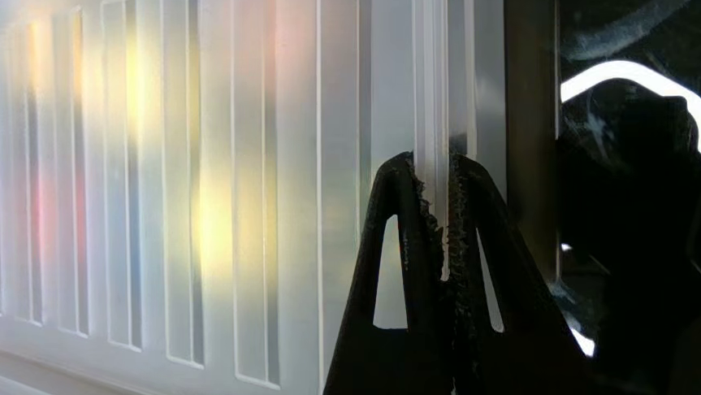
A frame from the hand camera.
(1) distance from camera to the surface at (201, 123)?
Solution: 20.0 cm
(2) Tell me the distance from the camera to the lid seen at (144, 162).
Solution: 21.4 cm
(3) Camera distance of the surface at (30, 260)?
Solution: 25.3 cm
